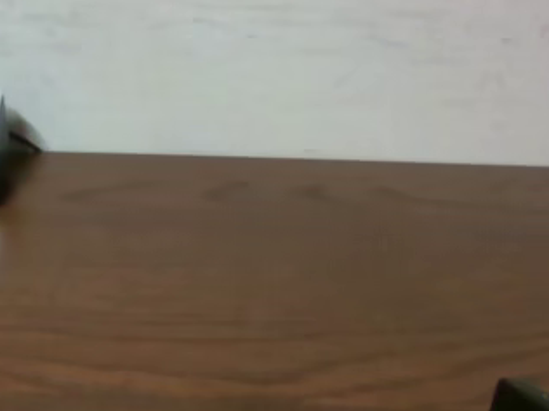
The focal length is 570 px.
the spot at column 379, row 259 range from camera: 45.5 cm
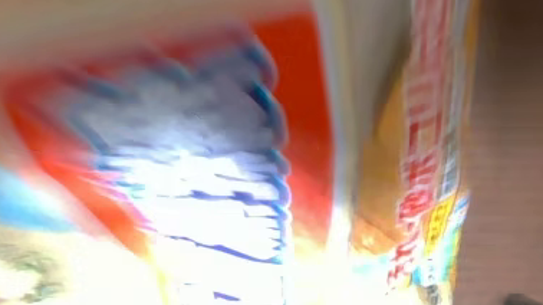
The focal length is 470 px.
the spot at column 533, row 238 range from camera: 14.1 cm
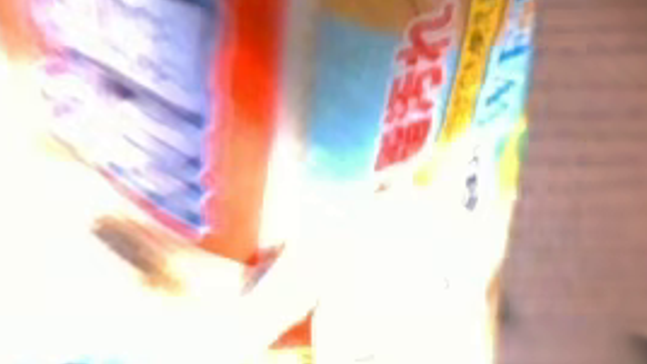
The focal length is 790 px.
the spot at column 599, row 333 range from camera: 16.6 cm
